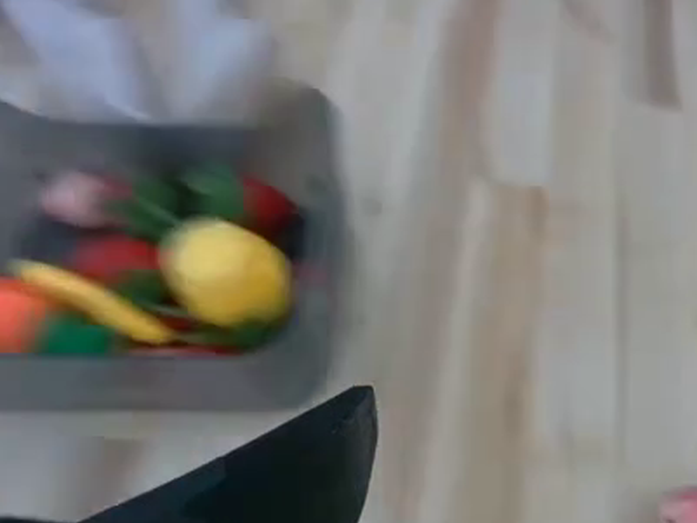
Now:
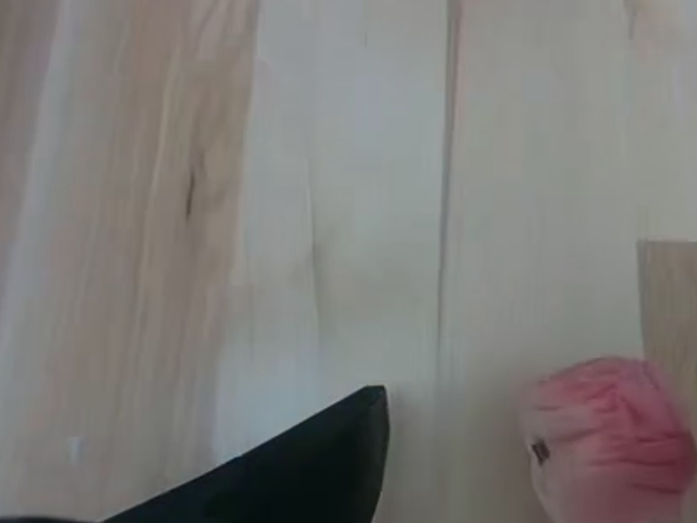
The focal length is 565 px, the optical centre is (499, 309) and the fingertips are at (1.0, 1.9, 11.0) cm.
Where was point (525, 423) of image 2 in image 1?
[663, 515]
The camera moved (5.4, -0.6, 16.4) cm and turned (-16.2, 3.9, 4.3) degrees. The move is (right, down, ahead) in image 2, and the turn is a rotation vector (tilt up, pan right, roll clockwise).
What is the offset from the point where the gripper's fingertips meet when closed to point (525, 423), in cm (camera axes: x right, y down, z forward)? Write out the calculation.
Same point in image 1: (663, 515)
Lens distortion: small
Corrected for the turn = (663, 515) rotated by (16.2, -3.9, -4.3) degrees = (622, 335)
Shift in x = 622 − 525 = 97 px
Pixels from centre = 622 − 499 = 123 px
Depth = (focal length × move right − pixels from centre × move ahead) / shift = (565 × 5.4 − 123 × 16.4) / 97 = (3051 − 2017.2) / 97 = 1033.8 / 97 = 10.7 cm
Right of the camera = (x − centre x) × depth / focal length = (525 − 499) × 10.7 / 565 = 0.5 cm
Down from the camera = (y − centre y) × depth / focal length = (423 − 309) × 10.7 / 565 = 2.2 cm
Offset = (right, down, depth) − fingertips = (0.5, 2.2, 10.7) − (1.0, 1.9, 11.0) = (-0.5, 0.3, -0.3) cm
Between the fingers? yes
